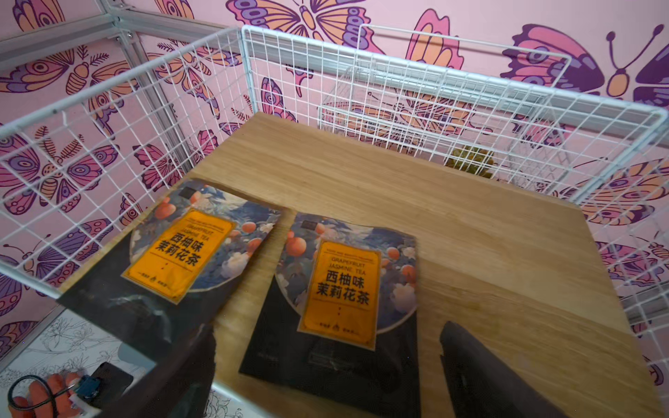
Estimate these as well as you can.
<question>How wide is the orange-label tea bag near x=342, y=293 from the gripper's point of view?
1: 37 millimeters 2: 22 millimeters</question>
<answer>1</answer>
